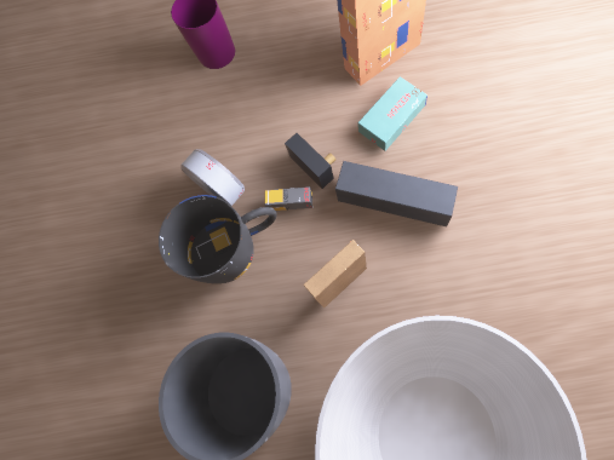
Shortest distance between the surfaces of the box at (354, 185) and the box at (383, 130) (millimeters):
46
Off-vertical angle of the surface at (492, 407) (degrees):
33
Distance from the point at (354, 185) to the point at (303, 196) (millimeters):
73
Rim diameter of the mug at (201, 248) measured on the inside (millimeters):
97
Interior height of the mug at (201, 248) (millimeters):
87
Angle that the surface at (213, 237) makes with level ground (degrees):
0
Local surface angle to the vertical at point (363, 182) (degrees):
90
